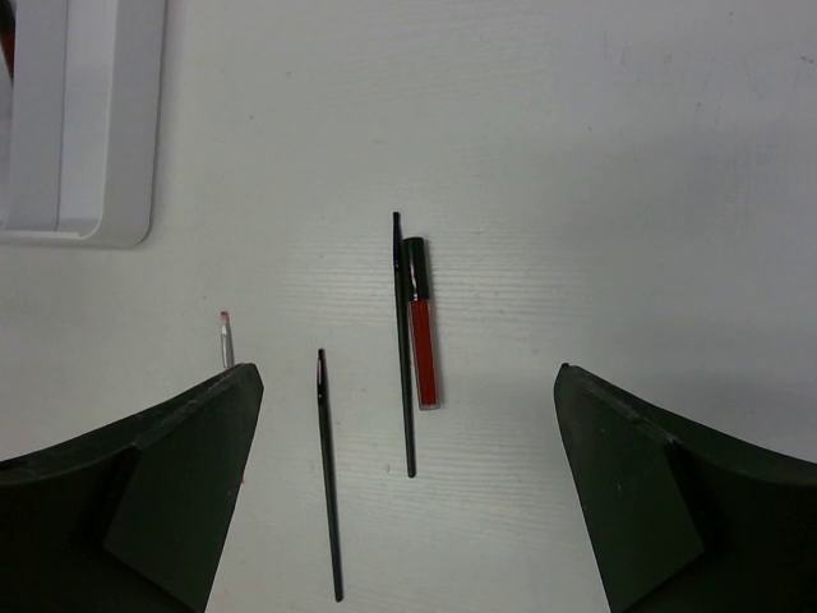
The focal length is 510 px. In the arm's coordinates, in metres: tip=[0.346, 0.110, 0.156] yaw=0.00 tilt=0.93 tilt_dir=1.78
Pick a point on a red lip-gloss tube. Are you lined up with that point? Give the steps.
Red lip-gloss tube: pixel (418, 290)
Going straight down, the gripper lands at: (481, 349)
Gap right in the picture ≈ -0.035 m
Gap up in the picture ≈ 0.035 m
Picture right, in the arm's axes = (cos(yaw), sin(yaw)) = (cos(0.00), sin(0.00)) = (1.000, 0.000)
Picture up, in the arm's axes = (-sin(yaw), cos(yaw)) = (0.000, 1.000)
Move = gap right × picture right + gap up × picture up = -0.035 × (1.000, 0.000) + 0.035 × (0.000, 1.000) = (-0.035, 0.035) m
New position = tip + move = (0.346, 0.110) + (-0.035, 0.035) = (0.311, 0.145) m
Distance to move = √((-0.035)² + 0.035²) = 0.049 m
Lined up (within 0.02 m)? 0.049 ≥ 0.02, so no
